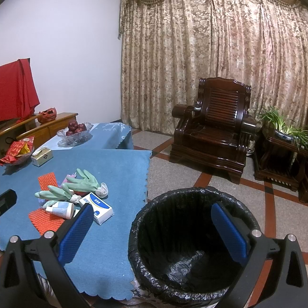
Prompt: Estimate the distance from the camera to the black-lined bin near column 190, row 237. A rough figure will do.
Response: 18 inches.

Prompt: Check if pixel column 45, row 86 is closer to camera than pixel column 86, row 207.
Response: No.

Prompt: Tell me the distance between the black-lined bin near column 190, row 237 and pixel column 81, row 251. A rough figure will do.
Response: 15 inches.

Prompt: what is distance of pixel column 40, row 162 to the camera
A rough figure will do.
Response: 24 inches.

